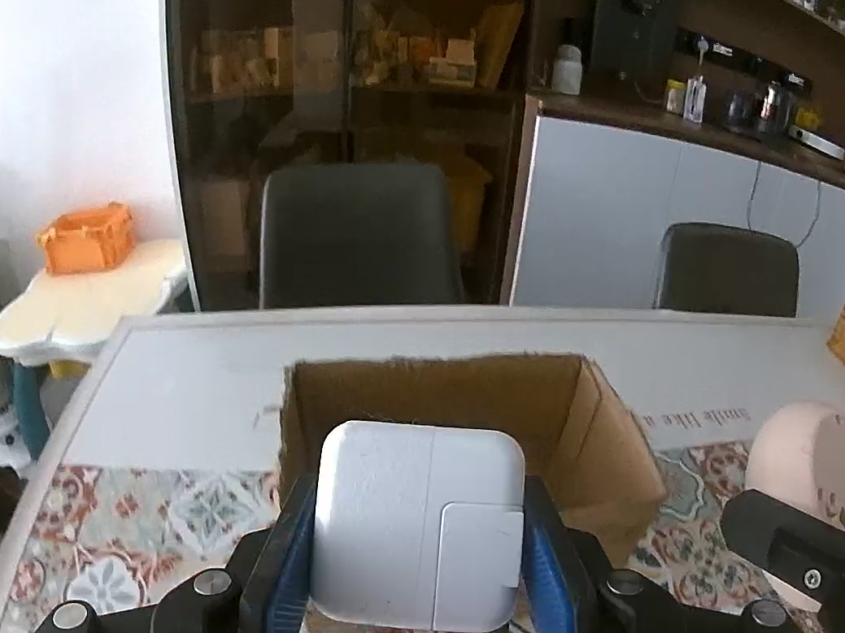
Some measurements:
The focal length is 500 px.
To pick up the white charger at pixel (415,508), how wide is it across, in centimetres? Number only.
4
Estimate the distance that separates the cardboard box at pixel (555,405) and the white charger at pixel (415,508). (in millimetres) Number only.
324
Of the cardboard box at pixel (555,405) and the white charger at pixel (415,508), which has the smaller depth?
white charger
